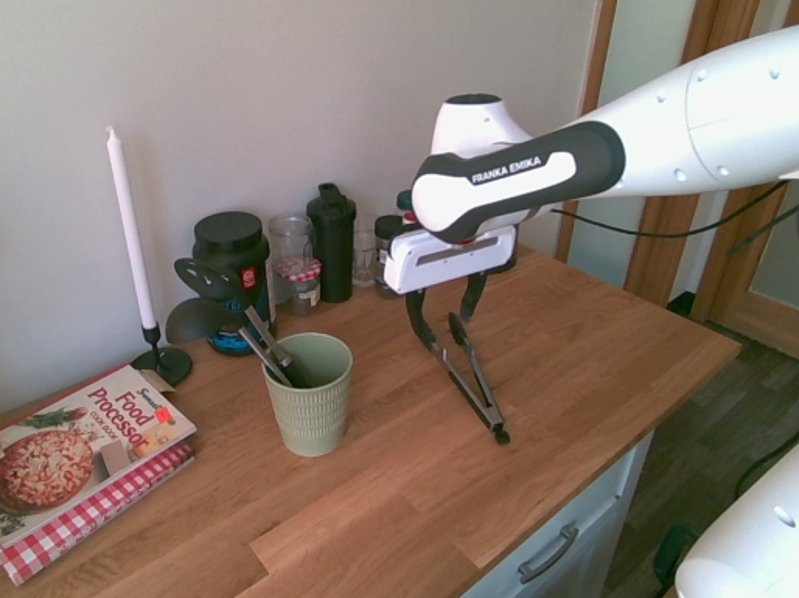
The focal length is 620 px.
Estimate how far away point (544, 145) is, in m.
0.56
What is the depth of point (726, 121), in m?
0.45
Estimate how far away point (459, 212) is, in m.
0.65
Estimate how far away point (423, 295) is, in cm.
88.2
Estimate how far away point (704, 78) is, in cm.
46.4
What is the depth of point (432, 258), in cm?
84.6
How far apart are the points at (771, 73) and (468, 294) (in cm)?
55.1
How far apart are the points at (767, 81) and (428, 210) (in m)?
0.33
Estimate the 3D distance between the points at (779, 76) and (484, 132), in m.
0.34
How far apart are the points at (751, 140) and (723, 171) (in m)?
0.04
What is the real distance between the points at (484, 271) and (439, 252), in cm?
10.5
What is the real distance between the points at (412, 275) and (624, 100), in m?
0.38
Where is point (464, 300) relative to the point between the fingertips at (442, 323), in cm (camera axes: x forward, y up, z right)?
0.5, 3.6, 3.4
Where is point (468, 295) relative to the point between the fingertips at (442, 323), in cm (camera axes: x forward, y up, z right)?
-1.0, 4.3, 3.8
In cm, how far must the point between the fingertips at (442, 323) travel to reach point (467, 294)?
5.9
